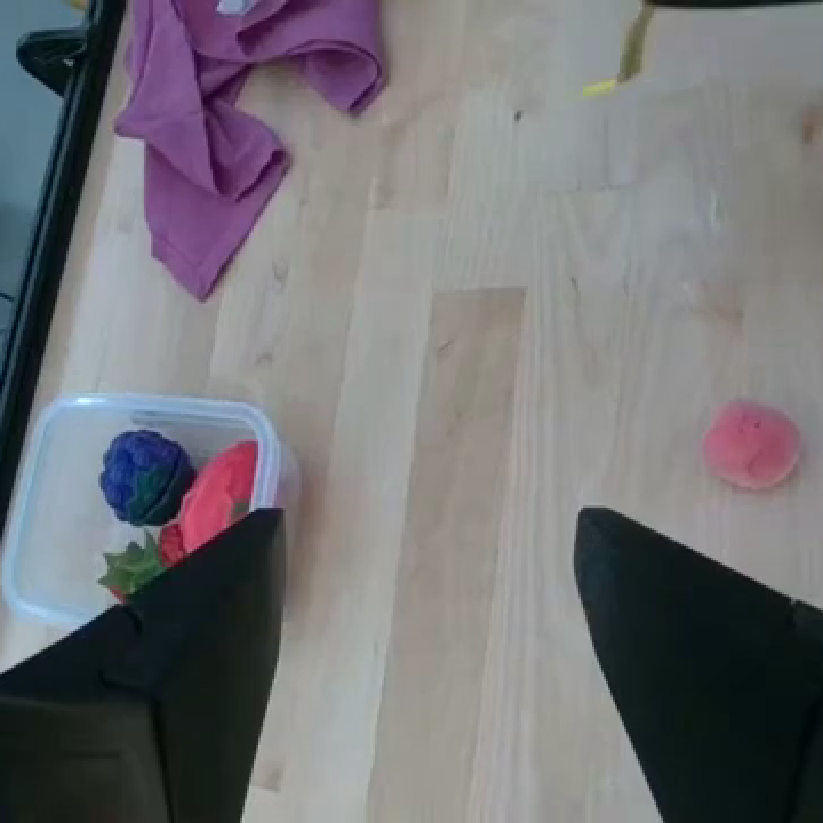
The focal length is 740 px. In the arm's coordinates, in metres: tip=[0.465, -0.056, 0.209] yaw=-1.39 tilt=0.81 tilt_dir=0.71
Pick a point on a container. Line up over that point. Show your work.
Container: at (67, 529)
Where the gripper would land: (651, 620)
Error right in the picture ≈ -0.312 m
Error up in the picture ≈ 0.058 m
Picture right, in the arm's axes = (cos(yaw), sin(yaw)) = (cos(-1.39), sin(-1.39)) = (0.180, -0.984)
Picture up, in the arm's axes = (-sin(yaw), cos(yaw)) = (0.984, 0.180)
Move = error right × picture right + error up × picture up = -0.312 × (0.180, -0.984) + 0.058 × (0.984, 0.180) = (0.001, 0.317) m
Target = tip + move = (0.465, -0.056) + (0.001, 0.317) = (0.466, 0.261) m
Length of the move = √(0.001² + 0.317²) = 0.317 m
Lined up before the move (within 0.02 m)? 0.317 ≥ 0.02, so no
